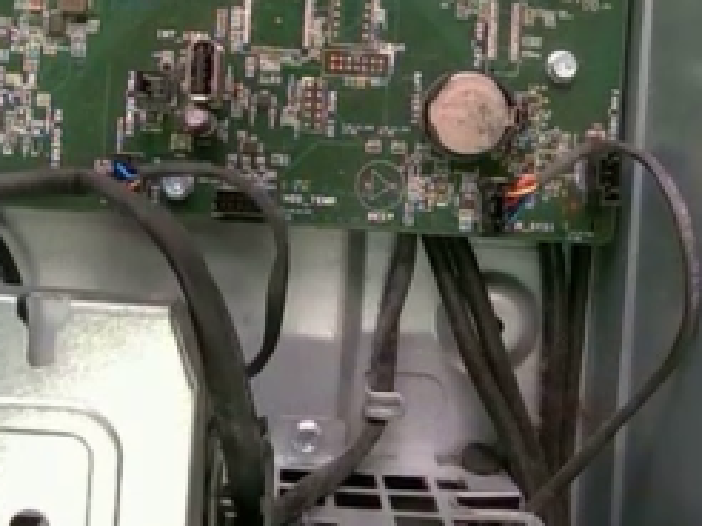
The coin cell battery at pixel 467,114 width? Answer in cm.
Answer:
about 2.2 centimeters
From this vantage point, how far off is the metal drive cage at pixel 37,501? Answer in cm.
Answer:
about 12.9 centimeters
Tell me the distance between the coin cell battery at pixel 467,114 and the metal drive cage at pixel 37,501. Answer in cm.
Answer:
about 12.9 centimeters
